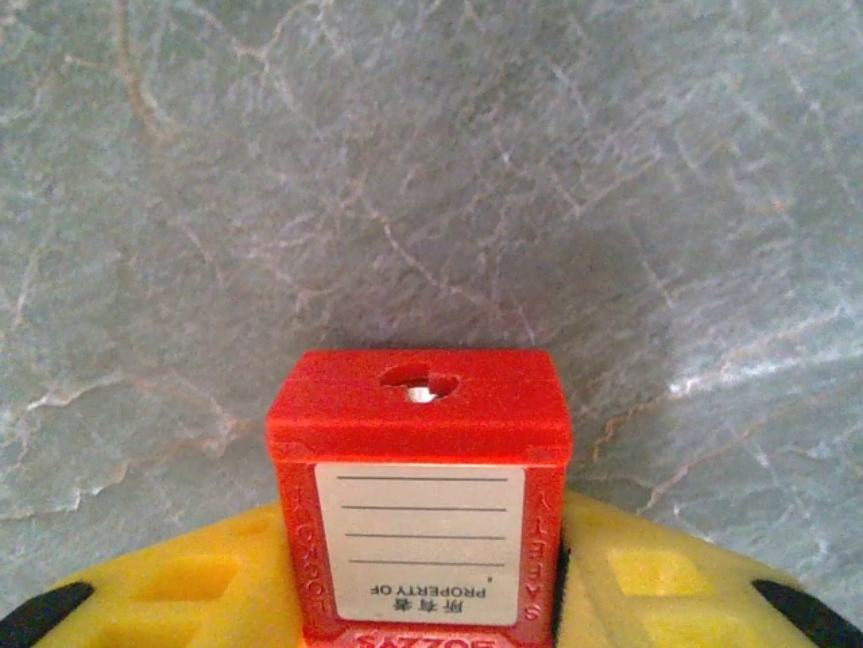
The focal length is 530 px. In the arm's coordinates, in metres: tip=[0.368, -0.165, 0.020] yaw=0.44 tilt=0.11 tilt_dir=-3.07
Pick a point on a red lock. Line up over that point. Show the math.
Red lock: at (421, 459)
Going straight down, the gripper lands at: (431, 521)
Gap right in the picture ≈ 0.002 m
Gap up in the picture ≈ 0.027 m
Picture right, in the arm's axes = (cos(yaw), sin(yaw)) = (cos(0.44), sin(0.44)) = (0.905, 0.426)
Picture up, in the arm's axes = (-sin(yaw), cos(yaw)) = (-0.426, 0.905)
Move = gap right * picture right + gap up * picture up = 0.002 * (0.905, 0.426) + 0.027 * (-0.426, 0.905) = (-0.010, 0.025) m
Target = tip + move = (0.368, -0.165) + (-0.010, 0.025) = (0.358, -0.140) m
Distance to move = sqrt((-0.010)^2 + 0.025^2) = 0.027 m
Lined up before moving (within 0.02 m)? 0.027 >= 0.02, so no
